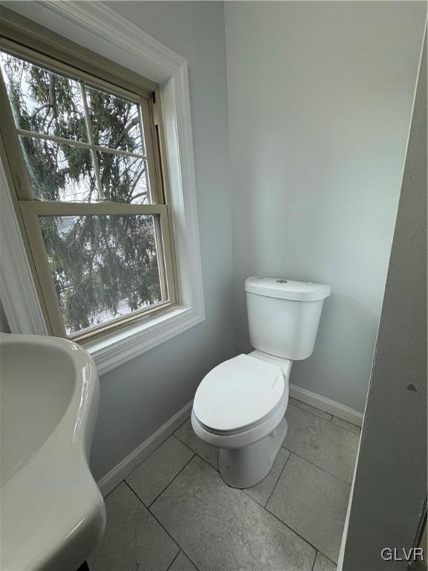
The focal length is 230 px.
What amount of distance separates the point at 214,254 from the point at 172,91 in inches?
30.9

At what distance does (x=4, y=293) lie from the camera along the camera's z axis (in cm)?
68

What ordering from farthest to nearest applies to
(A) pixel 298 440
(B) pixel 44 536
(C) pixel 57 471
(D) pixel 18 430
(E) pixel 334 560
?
(A) pixel 298 440 > (E) pixel 334 560 > (D) pixel 18 430 > (C) pixel 57 471 > (B) pixel 44 536

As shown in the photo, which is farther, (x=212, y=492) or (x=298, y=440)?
(x=298, y=440)

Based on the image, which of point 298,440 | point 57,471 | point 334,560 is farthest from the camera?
point 298,440

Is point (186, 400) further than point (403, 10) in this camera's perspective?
Yes

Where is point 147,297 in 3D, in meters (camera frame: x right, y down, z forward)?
(-0.35, 0.06, 1.20)

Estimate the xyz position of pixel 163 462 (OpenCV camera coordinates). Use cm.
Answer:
(-25, 88, 113)

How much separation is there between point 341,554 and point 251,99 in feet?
6.42

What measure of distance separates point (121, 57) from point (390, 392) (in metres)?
1.36

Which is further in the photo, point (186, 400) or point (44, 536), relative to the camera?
point (186, 400)

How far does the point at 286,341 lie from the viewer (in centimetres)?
118

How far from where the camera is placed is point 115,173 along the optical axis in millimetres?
999

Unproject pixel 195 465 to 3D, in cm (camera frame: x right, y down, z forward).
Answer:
(-9, 88, 112)

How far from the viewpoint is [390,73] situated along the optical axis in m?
0.88

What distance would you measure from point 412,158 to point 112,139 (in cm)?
106

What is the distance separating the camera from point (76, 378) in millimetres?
469

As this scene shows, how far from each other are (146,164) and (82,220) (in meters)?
0.43

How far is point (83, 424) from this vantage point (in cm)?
38

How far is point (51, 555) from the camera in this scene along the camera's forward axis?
238 mm

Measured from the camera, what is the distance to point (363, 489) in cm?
57

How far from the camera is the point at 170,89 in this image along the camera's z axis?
1.01 metres

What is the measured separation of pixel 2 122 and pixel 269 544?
1.70m
